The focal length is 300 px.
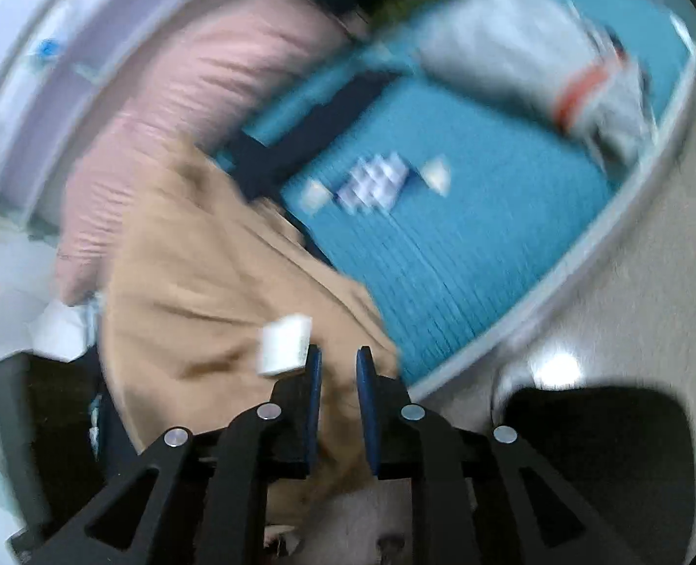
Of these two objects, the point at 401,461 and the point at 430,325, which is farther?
the point at 430,325

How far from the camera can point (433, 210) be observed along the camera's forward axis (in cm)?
26.2

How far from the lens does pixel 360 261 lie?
279mm

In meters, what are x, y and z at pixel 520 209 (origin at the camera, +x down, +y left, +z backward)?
(-0.060, -0.146, -0.220)

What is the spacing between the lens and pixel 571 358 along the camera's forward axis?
0.471 m

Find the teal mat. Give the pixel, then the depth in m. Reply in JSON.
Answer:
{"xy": [456, 255], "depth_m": 0.236}

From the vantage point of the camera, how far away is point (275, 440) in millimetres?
72

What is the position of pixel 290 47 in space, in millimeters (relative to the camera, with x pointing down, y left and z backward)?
(-435, 100, -426)

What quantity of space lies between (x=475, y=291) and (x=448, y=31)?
0.334 metres

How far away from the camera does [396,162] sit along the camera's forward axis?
30.8 cm

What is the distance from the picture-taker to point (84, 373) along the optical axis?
470 mm

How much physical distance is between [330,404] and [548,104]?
0.305 metres

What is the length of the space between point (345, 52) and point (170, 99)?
0.370 metres

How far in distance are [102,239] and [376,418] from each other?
0.739m

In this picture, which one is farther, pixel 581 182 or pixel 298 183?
pixel 298 183

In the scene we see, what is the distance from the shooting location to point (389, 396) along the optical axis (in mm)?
92

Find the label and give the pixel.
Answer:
[285,345]

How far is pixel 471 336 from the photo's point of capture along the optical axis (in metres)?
0.213

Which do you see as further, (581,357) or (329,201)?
(581,357)
